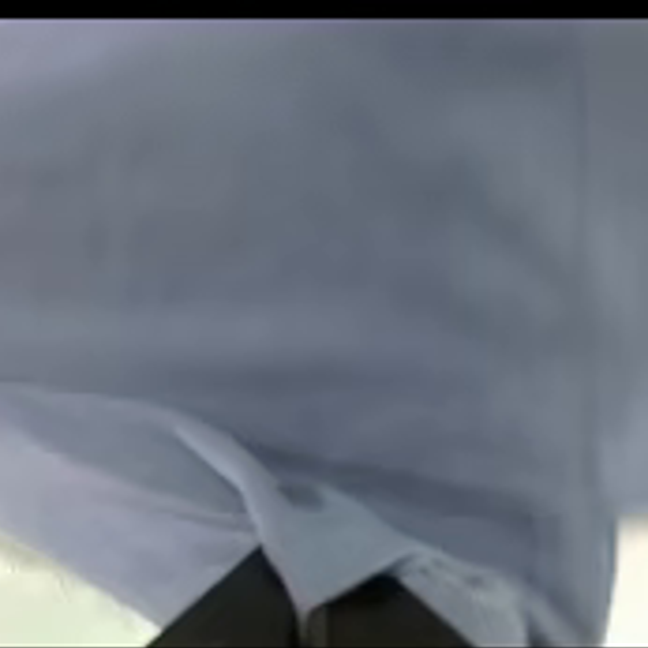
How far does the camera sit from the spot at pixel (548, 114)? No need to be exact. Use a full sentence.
The camera's distance to the spot at pixel (548, 114) comes out to 0.21 m.
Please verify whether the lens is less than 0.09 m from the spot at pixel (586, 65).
No
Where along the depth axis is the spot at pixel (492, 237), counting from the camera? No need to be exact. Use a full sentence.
The spot at pixel (492, 237) has a depth from the camera of 0.22 m.
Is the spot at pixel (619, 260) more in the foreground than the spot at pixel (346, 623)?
No
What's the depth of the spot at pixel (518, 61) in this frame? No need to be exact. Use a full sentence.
Relative to the camera, the spot at pixel (518, 61) sits at a depth of 0.21 m.
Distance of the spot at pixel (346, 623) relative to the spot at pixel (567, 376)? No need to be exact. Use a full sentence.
The 3D distance between the spot at pixel (567, 376) and the spot at pixel (346, 623) comes to 0.11 m.
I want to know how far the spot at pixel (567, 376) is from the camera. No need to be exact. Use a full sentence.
In camera coordinates, the spot at pixel (567, 376) has a depth of 0.22 m.
